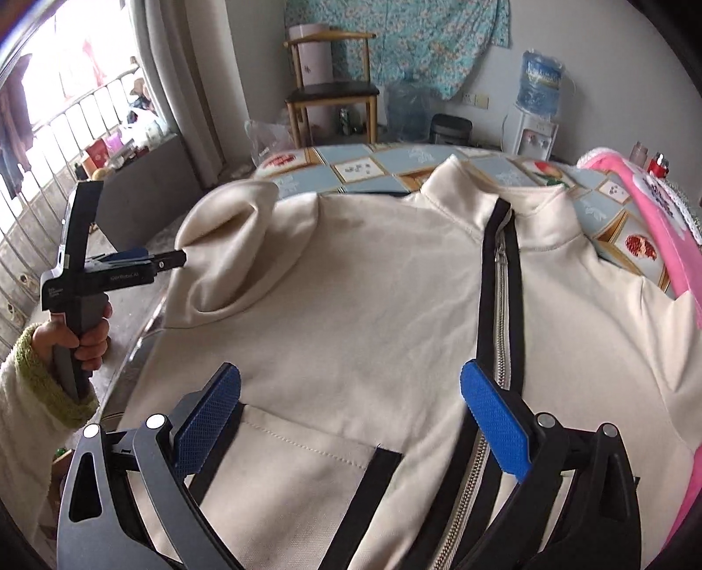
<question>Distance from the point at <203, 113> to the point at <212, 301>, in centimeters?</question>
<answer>150.8 cm.</answer>
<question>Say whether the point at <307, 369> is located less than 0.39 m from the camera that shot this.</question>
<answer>Yep.</answer>
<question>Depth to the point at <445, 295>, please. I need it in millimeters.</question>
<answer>207 mm.</answer>
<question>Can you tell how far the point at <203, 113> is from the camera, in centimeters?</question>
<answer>110.3 cm.</answer>
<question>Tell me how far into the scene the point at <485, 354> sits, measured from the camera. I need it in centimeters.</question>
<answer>17.2 cm.</answer>
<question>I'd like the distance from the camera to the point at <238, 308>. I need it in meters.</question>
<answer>0.203 m.</answer>
